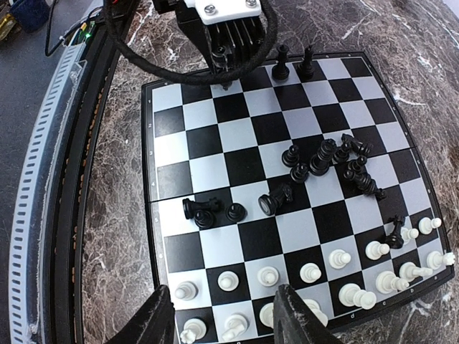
Please say distance from gripper finger tip until the white pawn located at <375, 249>.
A. 14.6 cm
B. 31.0 cm
A.
Relative to the gripper, how far over to the left or right is the board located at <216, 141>?
0.7 cm to the left
The board: how far in front of the fingers, along the direction the hand points?
A. 15.3 cm
B. 8.9 cm
A.
From the end effector's own viewpoint, up or down to point at the board?
A. down
B. up
B.
